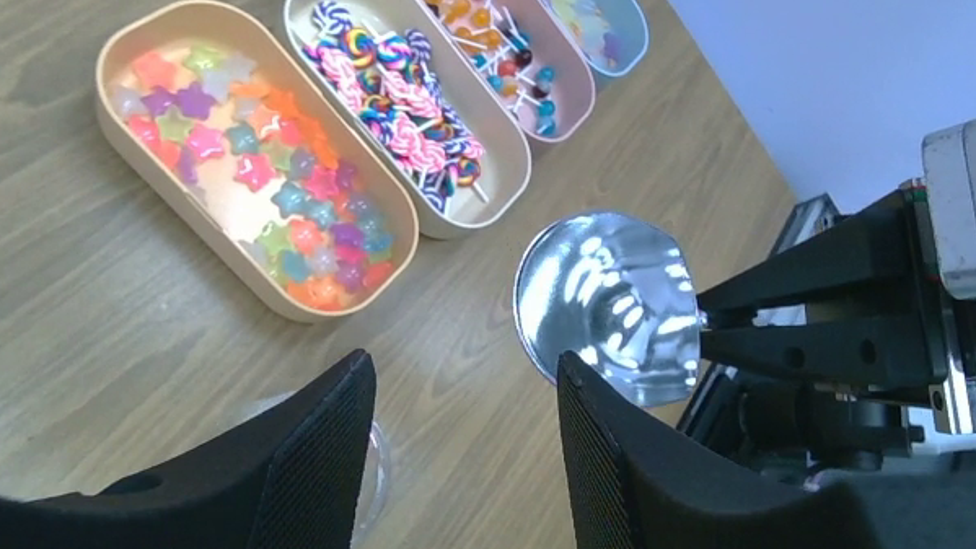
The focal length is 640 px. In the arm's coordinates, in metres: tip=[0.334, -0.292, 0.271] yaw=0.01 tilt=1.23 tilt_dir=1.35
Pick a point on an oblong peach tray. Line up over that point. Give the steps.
Oblong peach tray: pixel (211, 21)
Spot straight below the gripper: (232, 423)
Gap right in the image ≈ -0.043 m
Gap up in the image ≈ 0.219 m
Image right, in the arm's axes = (cos(yaw), sin(yaw)) = (cos(0.01), sin(0.01)) = (1.000, 0.010)
Image up, in the arm's axes = (-sin(yaw), cos(yaw)) = (-0.010, 1.000)
Move = gap right × image right + gap up × image up = -0.043 × (1.000, 0.010) + 0.219 × (-0.010, 1.000) = (-0.045, 0.219) m
Goal = tip + move = (0.334, -0.292) + (-0.045, 0.219) = (0.289, -0.073) m
Distance to move = √((-0.045)² + 0.219²) = 0.224 m
Lined up already (within 0.02 m)? 0.224 ≥ 0.02, so no
